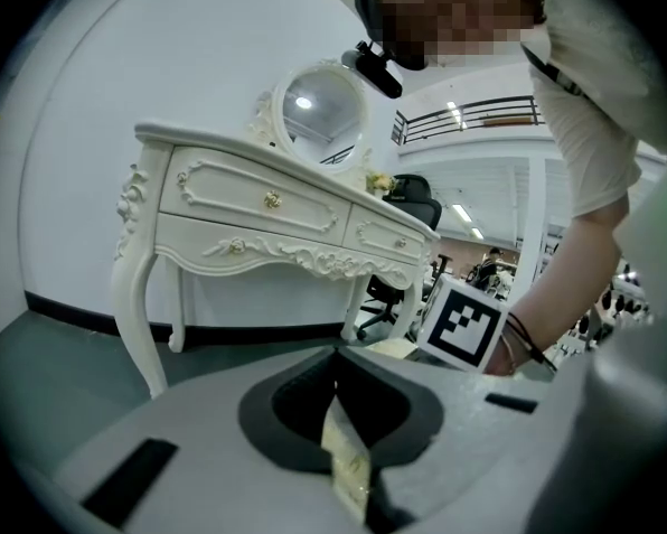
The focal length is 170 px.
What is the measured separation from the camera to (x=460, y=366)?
0.345 feet

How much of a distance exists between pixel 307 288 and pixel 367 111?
1063 millimetres

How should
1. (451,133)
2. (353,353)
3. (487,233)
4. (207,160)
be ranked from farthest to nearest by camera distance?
(487,233) → (451,133) → (207,160) → (353,353)

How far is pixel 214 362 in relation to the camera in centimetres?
60.1

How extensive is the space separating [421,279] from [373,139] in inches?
32.12

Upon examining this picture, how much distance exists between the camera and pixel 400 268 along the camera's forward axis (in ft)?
1.802

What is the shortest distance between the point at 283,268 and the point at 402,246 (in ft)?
1.787

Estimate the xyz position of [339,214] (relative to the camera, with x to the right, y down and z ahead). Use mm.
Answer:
(15, -129, 401)

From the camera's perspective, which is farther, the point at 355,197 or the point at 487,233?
the point at 487,233

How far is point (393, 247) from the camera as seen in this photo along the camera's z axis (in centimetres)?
51.3

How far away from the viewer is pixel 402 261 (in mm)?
549

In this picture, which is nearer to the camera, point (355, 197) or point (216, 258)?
point (216, 258)

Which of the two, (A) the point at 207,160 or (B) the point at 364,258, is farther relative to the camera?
(B) the point at 364,258

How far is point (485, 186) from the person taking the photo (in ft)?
8.317

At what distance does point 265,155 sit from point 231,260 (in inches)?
7.79

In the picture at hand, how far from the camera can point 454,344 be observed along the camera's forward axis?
112 mm

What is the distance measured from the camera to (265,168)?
268 mm

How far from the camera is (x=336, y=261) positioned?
423mm

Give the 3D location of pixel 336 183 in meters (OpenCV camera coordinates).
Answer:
(0.006, -0.185, 0.348)

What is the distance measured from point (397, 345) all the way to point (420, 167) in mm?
3481

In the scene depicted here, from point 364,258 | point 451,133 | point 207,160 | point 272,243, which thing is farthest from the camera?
point 451,133

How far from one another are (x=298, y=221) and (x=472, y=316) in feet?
1.080

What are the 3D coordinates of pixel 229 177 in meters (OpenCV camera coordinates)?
(-0.175, -0.149, 0.238)
